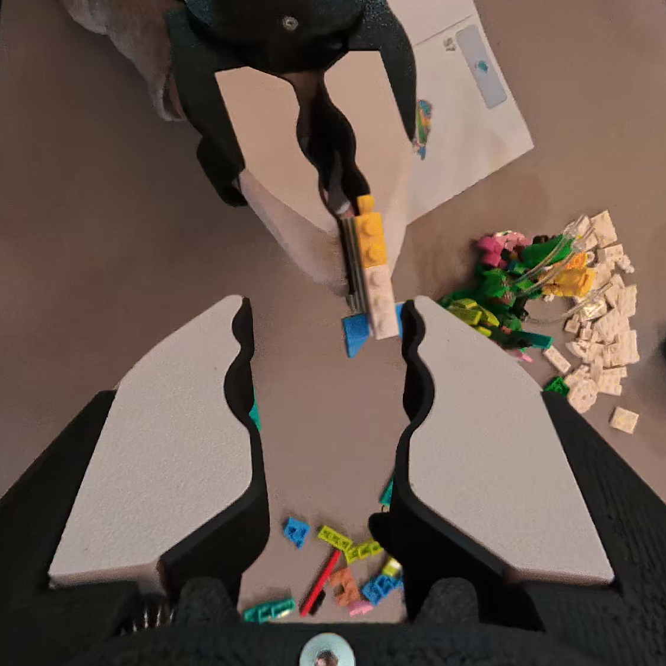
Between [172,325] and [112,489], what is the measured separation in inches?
8.94

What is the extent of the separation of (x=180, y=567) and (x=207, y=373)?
0.134ft

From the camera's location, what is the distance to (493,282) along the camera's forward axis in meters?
0.317

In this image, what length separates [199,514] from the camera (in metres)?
0.069

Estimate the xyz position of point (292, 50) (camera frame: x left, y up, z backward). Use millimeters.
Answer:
(16, 109, -186)

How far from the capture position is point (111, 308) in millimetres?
280

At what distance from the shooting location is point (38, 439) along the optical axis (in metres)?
0.274

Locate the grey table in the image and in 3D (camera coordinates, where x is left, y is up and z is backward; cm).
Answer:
(131,194), at (11.7, 8.0, -27.9)

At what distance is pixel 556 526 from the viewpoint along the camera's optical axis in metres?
0.068

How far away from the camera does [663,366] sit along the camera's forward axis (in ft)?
1.280

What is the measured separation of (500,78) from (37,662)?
1.259 feet

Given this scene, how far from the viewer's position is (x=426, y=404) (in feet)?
0.299

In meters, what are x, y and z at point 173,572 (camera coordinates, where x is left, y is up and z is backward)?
(0.021, -0.032, -0.064)

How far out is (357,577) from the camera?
331mm

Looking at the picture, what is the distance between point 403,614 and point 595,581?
0.329m
